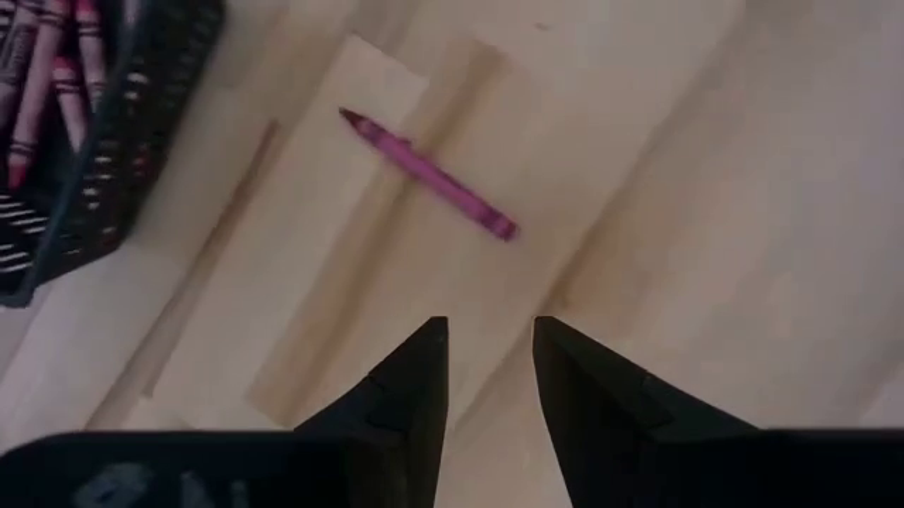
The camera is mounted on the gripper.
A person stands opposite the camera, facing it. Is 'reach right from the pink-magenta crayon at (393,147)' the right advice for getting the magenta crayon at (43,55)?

yes

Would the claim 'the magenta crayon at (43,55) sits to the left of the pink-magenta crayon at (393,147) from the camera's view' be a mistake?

no

